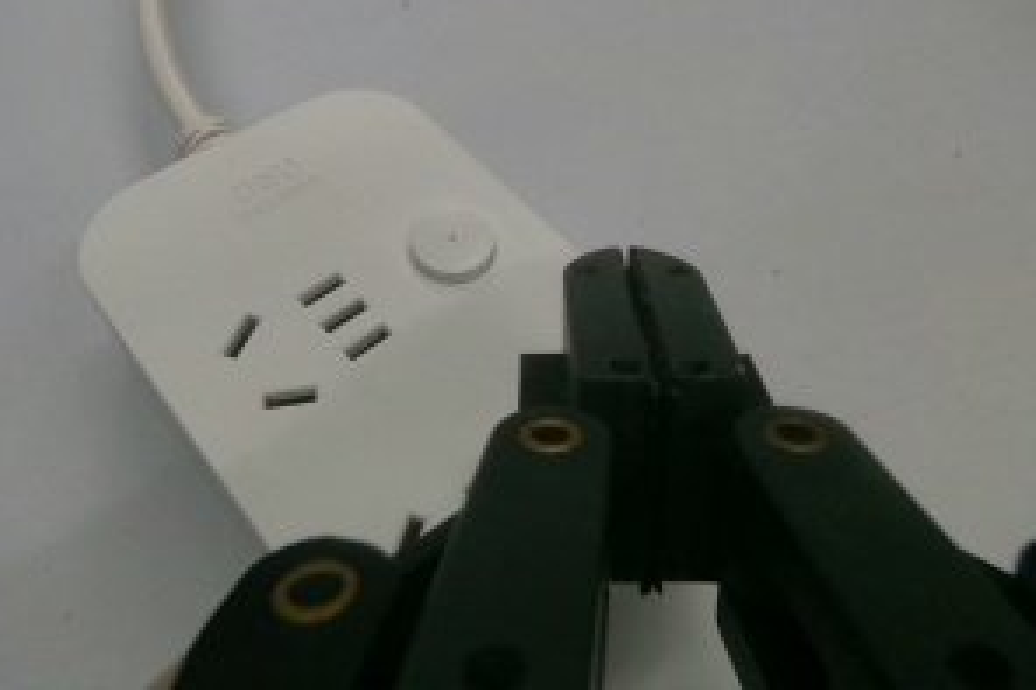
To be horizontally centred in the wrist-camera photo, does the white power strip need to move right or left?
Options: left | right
right
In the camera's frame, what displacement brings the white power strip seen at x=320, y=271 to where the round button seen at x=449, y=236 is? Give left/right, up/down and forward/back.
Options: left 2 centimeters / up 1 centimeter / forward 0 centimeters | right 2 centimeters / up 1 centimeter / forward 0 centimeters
right 2 centimeters / up 1 centimeter / forward 0 centimeters
